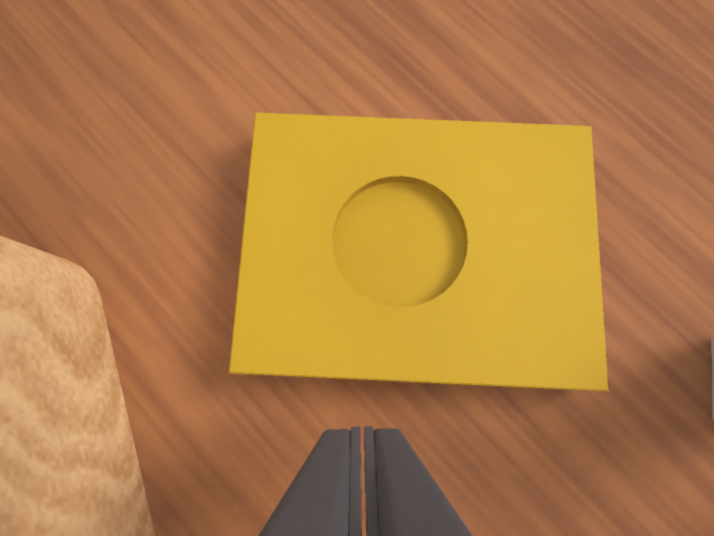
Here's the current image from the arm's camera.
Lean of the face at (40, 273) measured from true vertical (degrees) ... 0°
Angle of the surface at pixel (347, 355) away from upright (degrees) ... 90°
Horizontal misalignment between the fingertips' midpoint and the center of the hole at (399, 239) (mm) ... 61 millimeters
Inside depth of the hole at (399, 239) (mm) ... 5 millimeters
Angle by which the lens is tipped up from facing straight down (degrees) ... 12°
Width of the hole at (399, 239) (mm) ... 45 millimeters
